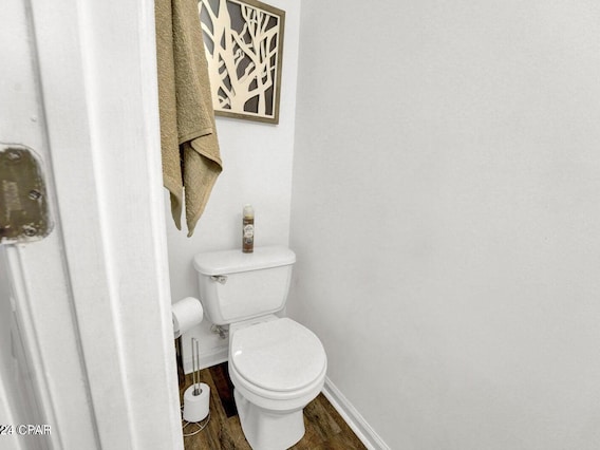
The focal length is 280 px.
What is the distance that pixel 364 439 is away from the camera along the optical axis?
1.12 metres

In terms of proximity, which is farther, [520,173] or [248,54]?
[248,54]

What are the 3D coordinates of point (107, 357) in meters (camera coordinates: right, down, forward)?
(-0.17, 0.12, 0.26)

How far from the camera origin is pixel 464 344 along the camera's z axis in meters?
0.77

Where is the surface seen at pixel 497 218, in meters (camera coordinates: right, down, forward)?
(0.50, -0.02, 0.68)

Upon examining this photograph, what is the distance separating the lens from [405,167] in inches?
35.3

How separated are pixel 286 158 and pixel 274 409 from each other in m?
1.10

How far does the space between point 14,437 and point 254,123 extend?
4.19ft

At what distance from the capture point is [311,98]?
4.26 ft

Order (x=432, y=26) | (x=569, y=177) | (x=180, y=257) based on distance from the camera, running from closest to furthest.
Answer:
(x=569, y=177) < (x=432, y=26) < (x=180, y=257)

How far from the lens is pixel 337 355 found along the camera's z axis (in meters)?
1.27

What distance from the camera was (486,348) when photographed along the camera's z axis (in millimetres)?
722

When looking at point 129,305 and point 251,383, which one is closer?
point 129,305

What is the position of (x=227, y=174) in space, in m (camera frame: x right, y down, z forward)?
(-0.34, -0.24, 1.33)

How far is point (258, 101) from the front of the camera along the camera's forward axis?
4.28 ft

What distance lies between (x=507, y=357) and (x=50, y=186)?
0.93m

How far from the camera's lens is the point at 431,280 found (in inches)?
33.1

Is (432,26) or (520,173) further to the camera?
(432,26)

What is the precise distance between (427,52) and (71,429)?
1.06 metres

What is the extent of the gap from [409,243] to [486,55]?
55 centimetres

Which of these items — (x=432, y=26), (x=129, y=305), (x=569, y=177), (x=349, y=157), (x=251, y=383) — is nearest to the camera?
(x=129, y=305)

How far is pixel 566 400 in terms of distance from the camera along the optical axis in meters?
0.59

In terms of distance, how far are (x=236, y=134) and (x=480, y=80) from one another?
3.22 ft
